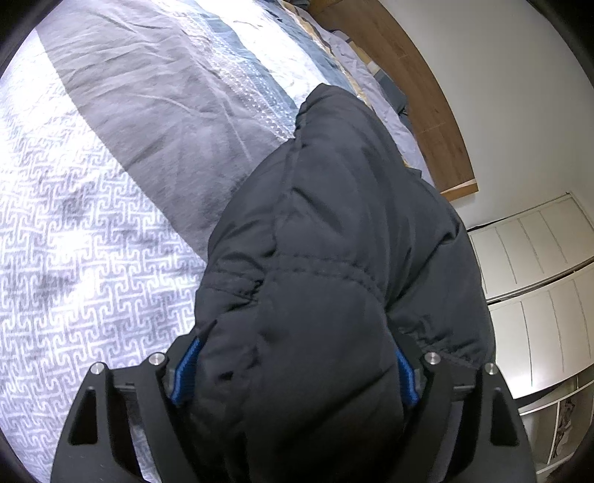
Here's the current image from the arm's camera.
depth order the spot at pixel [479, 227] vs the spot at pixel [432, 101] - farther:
the spot at pixel [479, 227]
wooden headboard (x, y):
[427, 93]
